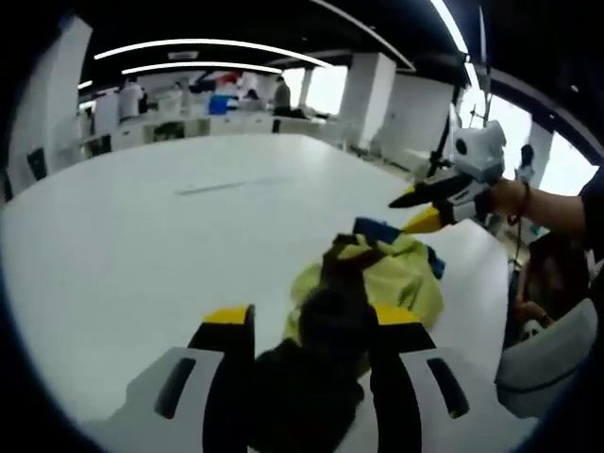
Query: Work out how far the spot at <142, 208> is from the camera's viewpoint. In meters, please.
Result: Estimated at 0.274 meters.
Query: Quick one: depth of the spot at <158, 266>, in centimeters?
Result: Roughly 19.0 centimeters.
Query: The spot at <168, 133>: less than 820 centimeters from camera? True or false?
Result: True.
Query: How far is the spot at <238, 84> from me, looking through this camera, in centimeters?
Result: 491.8 centimeters.
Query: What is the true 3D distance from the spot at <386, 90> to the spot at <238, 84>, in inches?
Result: Straight line: 172.9 inches.
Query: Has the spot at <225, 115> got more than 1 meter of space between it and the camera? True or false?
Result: True.
